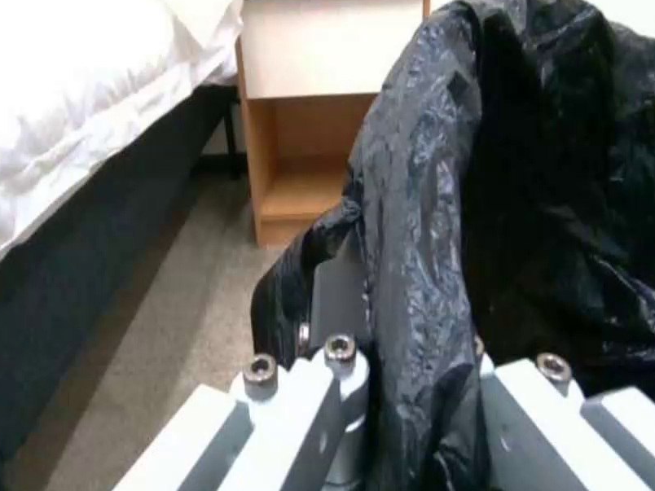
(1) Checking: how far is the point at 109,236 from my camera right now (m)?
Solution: 0.529
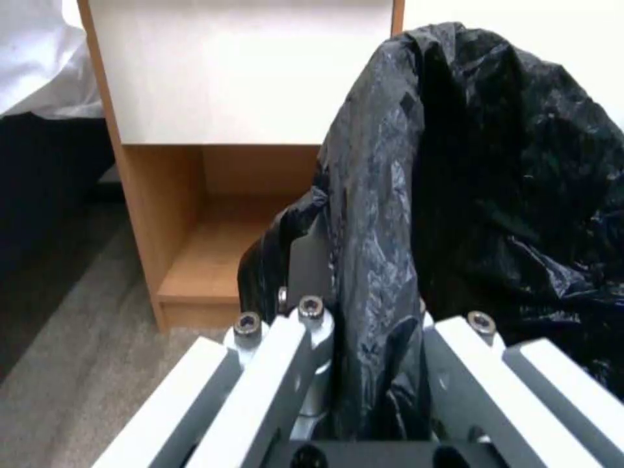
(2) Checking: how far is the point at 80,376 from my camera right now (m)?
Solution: 0.524
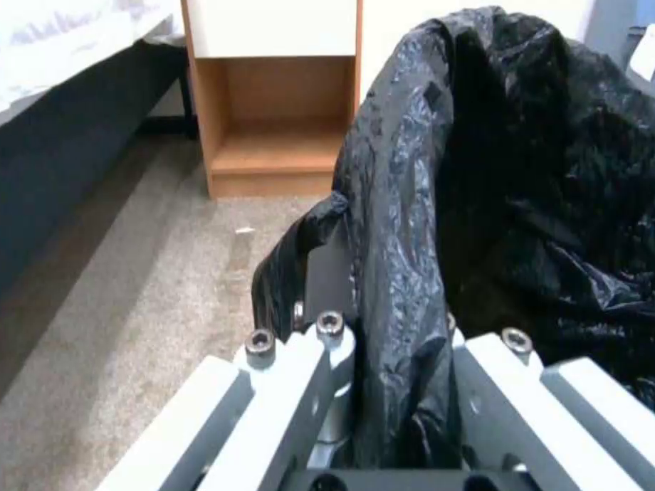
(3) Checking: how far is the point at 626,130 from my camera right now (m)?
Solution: 0.171
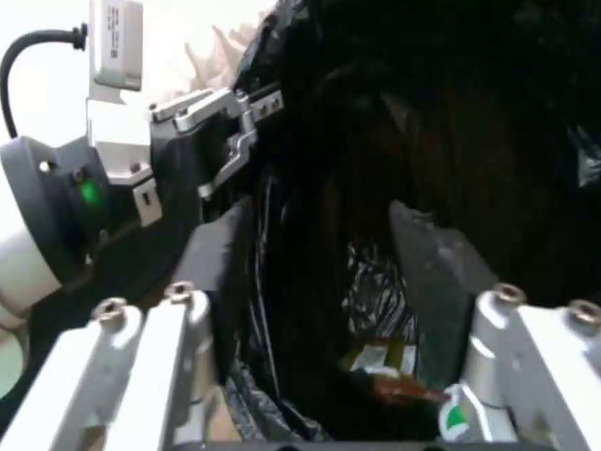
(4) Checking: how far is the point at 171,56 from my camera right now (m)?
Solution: 0.482
